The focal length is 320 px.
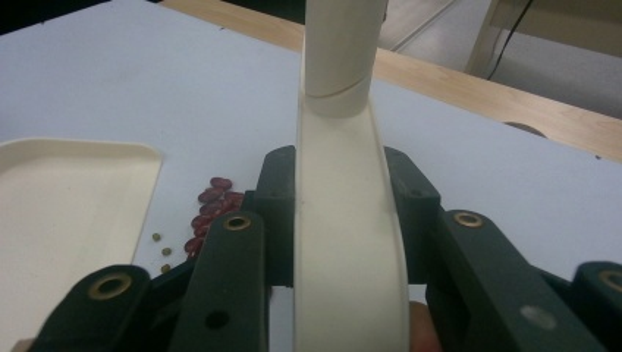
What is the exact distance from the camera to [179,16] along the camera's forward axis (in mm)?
418

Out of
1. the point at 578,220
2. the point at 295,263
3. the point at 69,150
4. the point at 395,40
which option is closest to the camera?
the point at 295,263

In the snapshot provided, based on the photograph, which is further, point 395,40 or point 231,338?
point 395,40

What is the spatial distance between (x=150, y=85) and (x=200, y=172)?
0.137 metres

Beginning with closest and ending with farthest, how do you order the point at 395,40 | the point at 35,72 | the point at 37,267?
1. the point at 37,267
2. the point at 35,72
3. the point at 395,40

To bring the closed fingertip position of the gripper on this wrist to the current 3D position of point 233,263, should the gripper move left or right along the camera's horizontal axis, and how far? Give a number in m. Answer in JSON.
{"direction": "left", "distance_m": 0.024}

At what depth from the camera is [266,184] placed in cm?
8.7

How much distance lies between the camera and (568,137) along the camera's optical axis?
0.283 meters

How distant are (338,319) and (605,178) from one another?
0.854 ft

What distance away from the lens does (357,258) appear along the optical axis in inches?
2.85

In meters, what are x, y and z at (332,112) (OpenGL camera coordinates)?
(0.007, 0.021, -0.105)

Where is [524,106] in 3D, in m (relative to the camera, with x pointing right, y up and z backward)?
(0.213, 0.069, -0.316)

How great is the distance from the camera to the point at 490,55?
4.175 ft

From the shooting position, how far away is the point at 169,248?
188mm

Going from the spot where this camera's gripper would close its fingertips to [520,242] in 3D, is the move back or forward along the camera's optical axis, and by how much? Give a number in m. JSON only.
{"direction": "forward", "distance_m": 0.078}

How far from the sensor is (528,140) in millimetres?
253

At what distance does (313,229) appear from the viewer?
7.7cm

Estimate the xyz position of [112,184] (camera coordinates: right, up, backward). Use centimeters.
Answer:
(-13.9, -0.6, -22.2)

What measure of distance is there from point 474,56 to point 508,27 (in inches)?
6.40

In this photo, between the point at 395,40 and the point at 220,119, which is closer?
the point at 220,119

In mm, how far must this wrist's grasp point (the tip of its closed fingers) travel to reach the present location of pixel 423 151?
154

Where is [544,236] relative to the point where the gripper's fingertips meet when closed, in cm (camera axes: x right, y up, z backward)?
(13.4, -3.1, -8.0)

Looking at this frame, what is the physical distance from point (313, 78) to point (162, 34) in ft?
1.192

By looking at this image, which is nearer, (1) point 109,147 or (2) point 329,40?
(2) point 329,40

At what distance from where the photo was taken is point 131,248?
0.617ft

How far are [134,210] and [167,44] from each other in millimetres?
240

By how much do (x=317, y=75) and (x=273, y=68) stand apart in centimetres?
24.6
